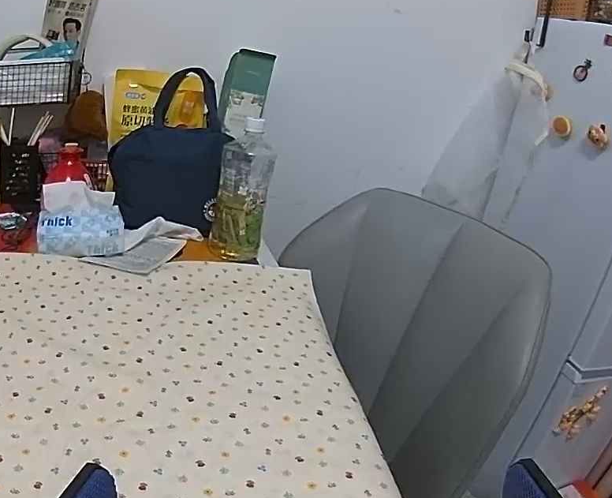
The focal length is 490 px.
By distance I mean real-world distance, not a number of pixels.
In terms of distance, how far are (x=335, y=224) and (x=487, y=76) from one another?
764mm

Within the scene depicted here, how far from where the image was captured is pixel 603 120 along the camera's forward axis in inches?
39.13

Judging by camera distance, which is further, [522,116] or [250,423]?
[522,116]

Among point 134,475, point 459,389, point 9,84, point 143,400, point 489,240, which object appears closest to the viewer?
point 134,475

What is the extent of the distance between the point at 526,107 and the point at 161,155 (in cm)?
97.8

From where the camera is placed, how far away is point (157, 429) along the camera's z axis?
15.71 inches

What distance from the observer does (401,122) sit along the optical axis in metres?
1.257

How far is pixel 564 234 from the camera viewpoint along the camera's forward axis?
1.105 metres

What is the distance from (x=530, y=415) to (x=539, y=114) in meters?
0.807

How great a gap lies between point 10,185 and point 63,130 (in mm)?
177

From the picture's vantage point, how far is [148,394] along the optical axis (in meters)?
0.441

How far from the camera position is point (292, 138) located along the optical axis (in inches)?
47.14

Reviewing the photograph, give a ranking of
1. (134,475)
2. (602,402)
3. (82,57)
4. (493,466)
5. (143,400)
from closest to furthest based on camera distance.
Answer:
(134,475) → (143,400) → (82,57) → (602,402) → (493,466)

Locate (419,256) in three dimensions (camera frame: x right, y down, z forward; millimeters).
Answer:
(190, 9, 799)

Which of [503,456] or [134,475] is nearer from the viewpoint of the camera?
[134,475]

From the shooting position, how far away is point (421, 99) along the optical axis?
124.2cm

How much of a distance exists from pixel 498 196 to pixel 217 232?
861mm

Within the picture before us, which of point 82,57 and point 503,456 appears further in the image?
point 503,456

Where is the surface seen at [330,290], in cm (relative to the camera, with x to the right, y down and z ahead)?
(4.1, 7.0, 83.6)

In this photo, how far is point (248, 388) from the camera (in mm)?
486

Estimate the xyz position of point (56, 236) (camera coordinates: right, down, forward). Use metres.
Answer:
(-0.368, -0.030, 0.654)

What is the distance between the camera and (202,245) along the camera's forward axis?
0.836 m

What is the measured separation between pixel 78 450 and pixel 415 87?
3.824 ft
